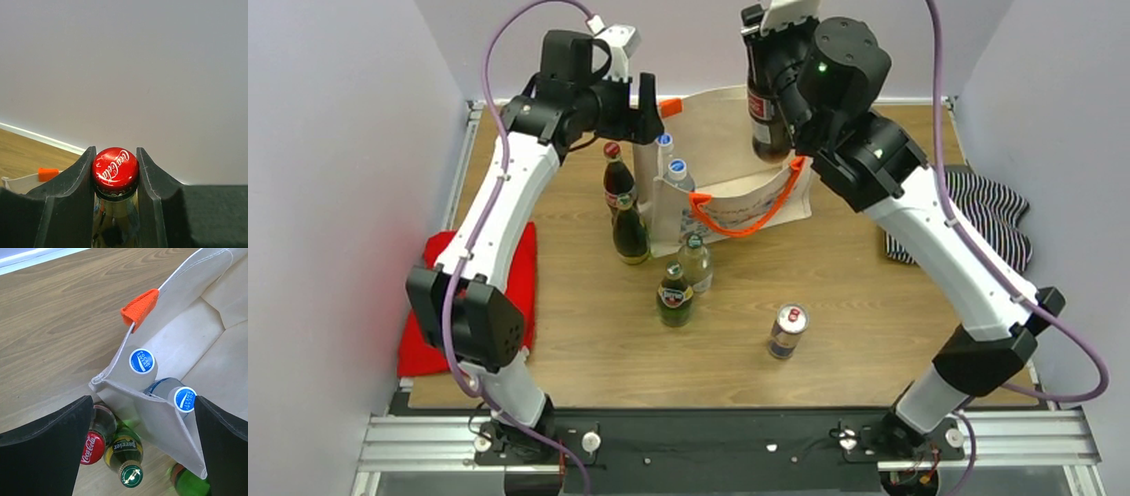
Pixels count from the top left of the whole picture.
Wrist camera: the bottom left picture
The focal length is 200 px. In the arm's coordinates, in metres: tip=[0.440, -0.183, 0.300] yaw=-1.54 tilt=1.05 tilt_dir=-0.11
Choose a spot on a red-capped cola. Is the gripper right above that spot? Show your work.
Red-capped cola: pixel (94, 441)
Where the gripper would land: (137, 400)
Offset right in the picture ~ -0.035 m
Offset up in the picture ~ -0.033 m
Picture right, in the arm's axes = (cos(yaw), sin(yaw)) = (cos(-1.54), sin(-1.54)) = (0.031, -1.000)
Picture up, in the arm's axes = (-sin(yaw), cos(yaw)) = (1.000, 0.031)
Move = offset right * picture right + offset up * picture up = -0.035 * (0.031, -1.000) + (-0.033) * (1.000, 0.031) = (-0.034, 0.034) m
Target = tip + move = (0.440, -0.183) + (-0.034, 0.034) = (0.406, -0.149) m
Distance to move = sqrt((-0.034)**2 + 0.034**2) = 0.048 m
Lined up (within 0.02 m)? 0.048 >= 0.02, so no
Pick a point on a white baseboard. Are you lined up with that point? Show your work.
White baseboard: pixel (15, 260)
Where the gripper would land: (137, 400)
Offset right in the picture ~ -0.207 m
Offset up in the picture ~ 0.285 m
Picture right, in the arm's axes = (cos(yaw), sin(yaw)) = (cos(-1.54), sin(-1.54)) = (0.031, -1.000)
Picture up, in the arm's axes = (-sin(yaw), cos(yaw)) = (1.000, 0.031)
Move = offset right * picture right + offset up * picture up = -0.207 * (0.031, -1.000) + 0.285 * (1.000, 0.031) = (0.279, 0.216) m
Target = tip + move = (0.440, -0.183) + (0.279, 0.216) = (0.719, 0.033) m
Distance to move = sqrt(0.279**2 + 0.216**2) = 0.353 m
Lined up (within 0.02 m)? 0.353 >= 0.02, so no
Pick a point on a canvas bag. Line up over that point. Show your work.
Canvas bag: pixel (233, 366)
Where the gripper would land: (137, 400)
Offset right in the picture ~ 0.207 m
Offset up in the picture ~ 0.070 m
Picture right, in the arm's axes = (cos(yaw), sin(yaw)) = (cos(-1.54), sin(-1.54)) = (0.031, -1.000)
Picture up, in the arm's axes = (-sin(yaw), cos(yaw)) = (1.000, 0.031)
Move = offset right * picture right + offset up * picture up = 0.207 * (0.031, -1.000) + 0.070 * (1.000, 0.031) = (0.076, -0.205) m
Target = tip + move = (0.440, -0.183) + (0.076, -0.205) = (0.516, -0.388) m
Distance to move = sqrt(0.076**2 + (-0.205)**2) = 0.219 m
Lined up before moving (within 0.02 m)? 0.219 >= 0.02, so no
